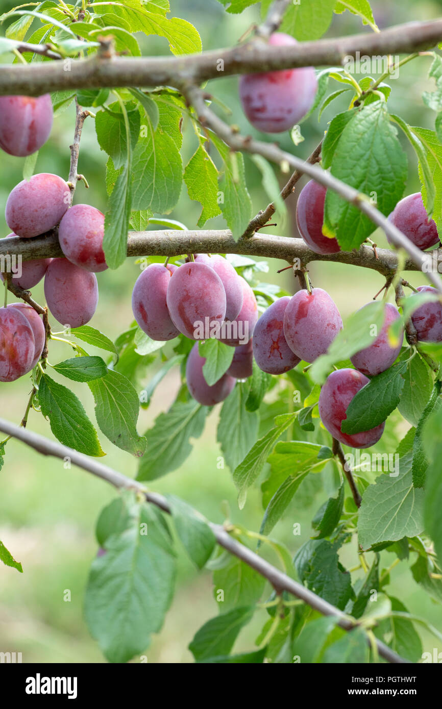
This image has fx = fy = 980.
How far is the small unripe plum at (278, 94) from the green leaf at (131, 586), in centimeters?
23.5 centimeters
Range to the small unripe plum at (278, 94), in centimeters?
45.7 centimeters
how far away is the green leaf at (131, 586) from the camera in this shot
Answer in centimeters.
43.0 centimeters
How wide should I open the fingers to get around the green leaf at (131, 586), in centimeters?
3.7 centimeters
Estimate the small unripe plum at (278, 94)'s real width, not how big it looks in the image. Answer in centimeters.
3.5 centimeters
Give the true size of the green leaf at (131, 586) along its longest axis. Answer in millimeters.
70 millimeters
